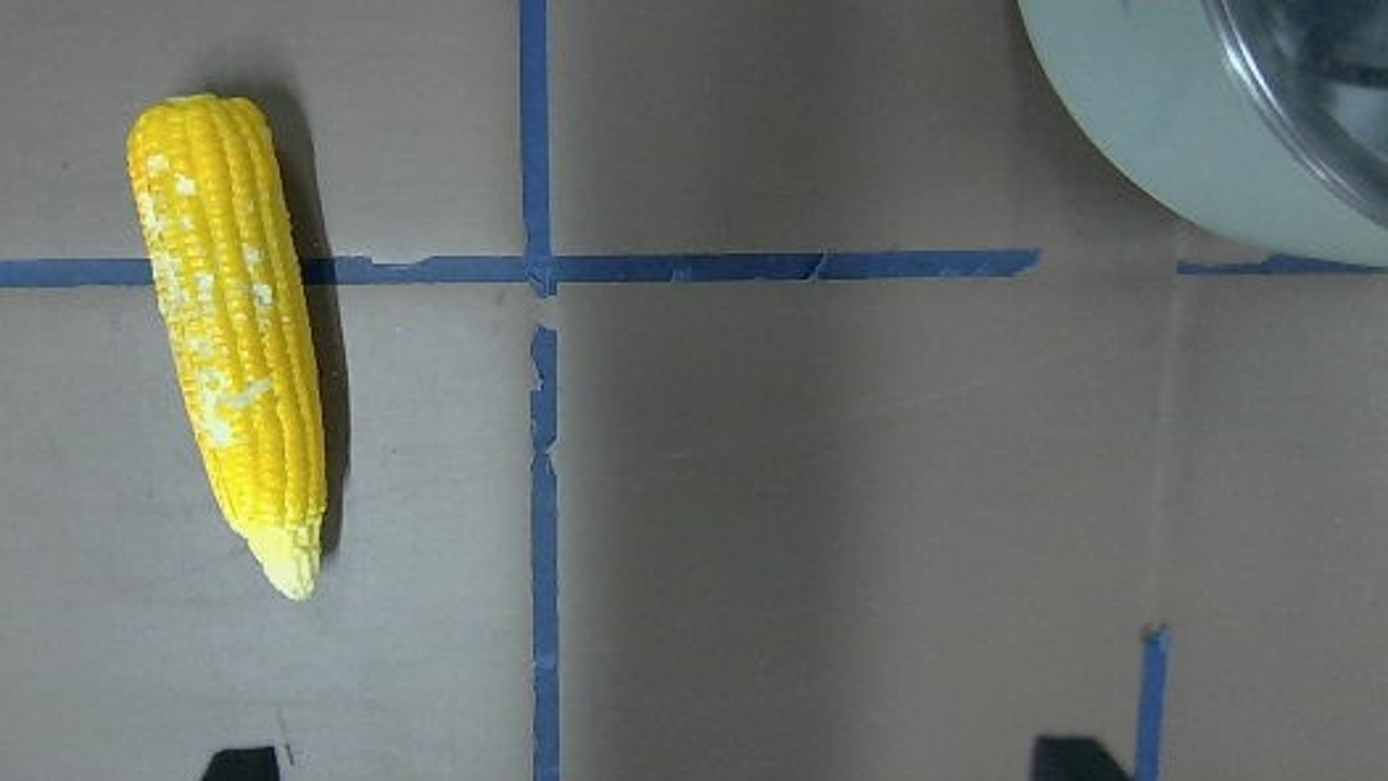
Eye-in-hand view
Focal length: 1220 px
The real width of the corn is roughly 0.046 m.
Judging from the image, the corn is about 0.182 m long.
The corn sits 0.402 m from the camera.
